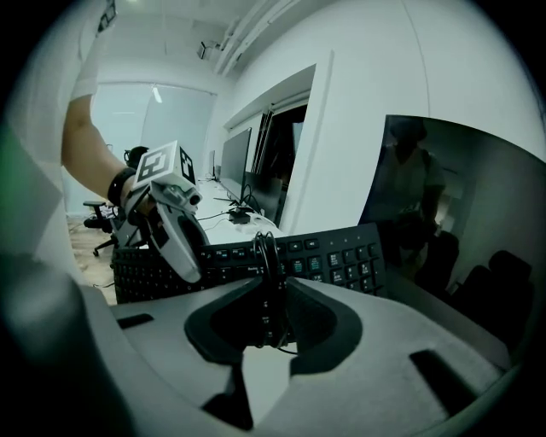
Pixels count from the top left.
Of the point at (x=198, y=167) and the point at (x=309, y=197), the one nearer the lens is the point at (x=309, y=197).
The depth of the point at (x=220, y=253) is 13.9 cm.
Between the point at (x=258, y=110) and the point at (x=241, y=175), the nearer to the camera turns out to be the point at (x=241, y=175).
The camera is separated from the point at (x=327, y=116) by 51.0 cm.
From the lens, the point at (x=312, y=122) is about 55.9 cm away.
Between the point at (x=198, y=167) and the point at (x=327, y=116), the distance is 239.7 cm.
